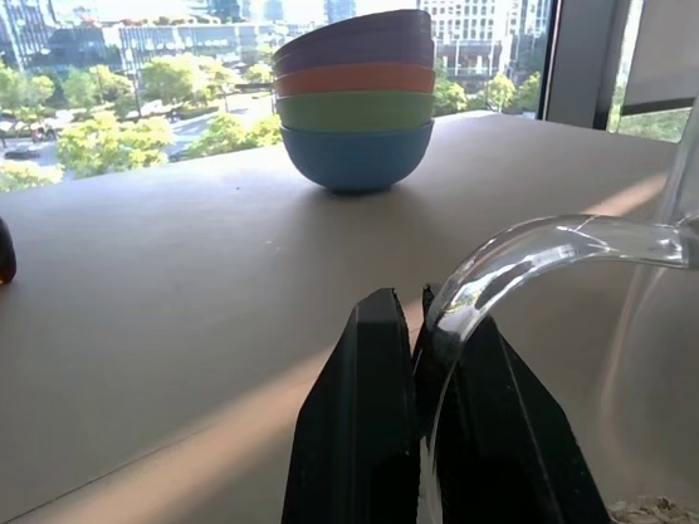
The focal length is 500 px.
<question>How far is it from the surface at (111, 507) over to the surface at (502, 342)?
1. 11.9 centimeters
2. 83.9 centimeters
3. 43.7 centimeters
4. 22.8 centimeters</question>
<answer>1.</answer>
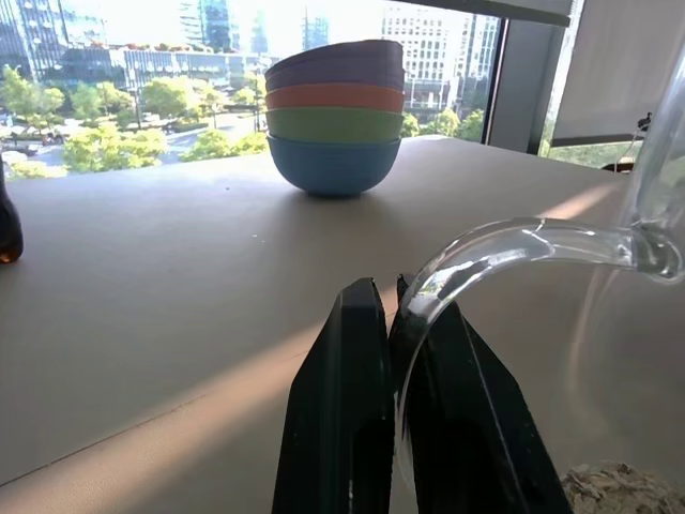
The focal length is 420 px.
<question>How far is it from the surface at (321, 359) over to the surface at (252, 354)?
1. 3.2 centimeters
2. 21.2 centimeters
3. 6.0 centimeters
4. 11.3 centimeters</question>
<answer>4.</answer>
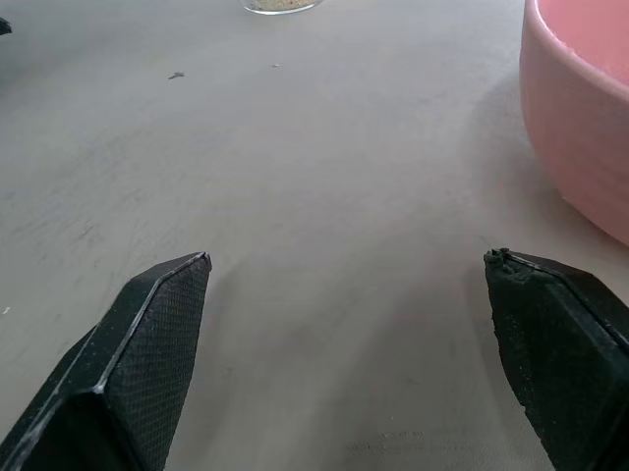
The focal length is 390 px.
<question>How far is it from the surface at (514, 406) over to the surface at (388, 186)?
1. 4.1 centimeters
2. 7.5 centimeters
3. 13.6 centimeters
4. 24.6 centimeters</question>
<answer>2.</answer>
